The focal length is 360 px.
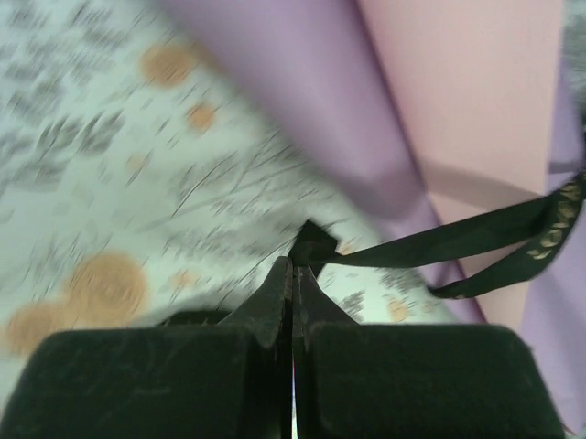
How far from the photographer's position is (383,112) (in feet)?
0.73

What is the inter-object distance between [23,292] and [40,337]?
2.7 cm

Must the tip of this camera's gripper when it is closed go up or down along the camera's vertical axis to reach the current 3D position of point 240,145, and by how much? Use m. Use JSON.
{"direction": "up", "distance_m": 0.067}

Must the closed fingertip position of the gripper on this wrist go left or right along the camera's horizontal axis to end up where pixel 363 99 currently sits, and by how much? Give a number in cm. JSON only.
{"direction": "right", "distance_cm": 4.4}

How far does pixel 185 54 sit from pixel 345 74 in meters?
0.10

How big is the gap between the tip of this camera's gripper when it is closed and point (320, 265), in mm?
95

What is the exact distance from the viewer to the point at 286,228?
241mm

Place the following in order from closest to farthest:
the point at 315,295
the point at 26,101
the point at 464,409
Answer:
the point at 464,409, the point at 315,295, the point at 26,101

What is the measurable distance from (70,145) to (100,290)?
0.09 m

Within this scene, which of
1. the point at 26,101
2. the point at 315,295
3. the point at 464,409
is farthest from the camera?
the point at 26,101

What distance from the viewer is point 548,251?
19.7cm

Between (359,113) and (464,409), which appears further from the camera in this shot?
(359,113)

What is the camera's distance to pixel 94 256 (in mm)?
210

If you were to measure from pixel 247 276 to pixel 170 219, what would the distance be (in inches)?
2.37

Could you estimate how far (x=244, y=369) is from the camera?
39 millimetres

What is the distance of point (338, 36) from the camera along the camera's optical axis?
206 millimetres

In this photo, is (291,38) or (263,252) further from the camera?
(263,252)

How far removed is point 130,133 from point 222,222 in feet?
0.26

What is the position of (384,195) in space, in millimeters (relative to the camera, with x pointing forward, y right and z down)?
(242, 64, -17)

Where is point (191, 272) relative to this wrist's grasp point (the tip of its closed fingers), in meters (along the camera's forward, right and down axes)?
(0.074, -0.062, 0.014)

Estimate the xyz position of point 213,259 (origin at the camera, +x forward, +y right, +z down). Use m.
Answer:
(0.228, -0.048, 0.025)

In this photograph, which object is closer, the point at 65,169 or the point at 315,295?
the point at 315,295

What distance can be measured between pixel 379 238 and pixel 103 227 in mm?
182

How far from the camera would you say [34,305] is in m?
0.20

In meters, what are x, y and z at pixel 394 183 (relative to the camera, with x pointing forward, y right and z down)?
(0.239, 0.070, -0.025)

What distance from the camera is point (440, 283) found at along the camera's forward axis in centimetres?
23.7

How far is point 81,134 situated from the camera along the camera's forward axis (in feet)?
0.69
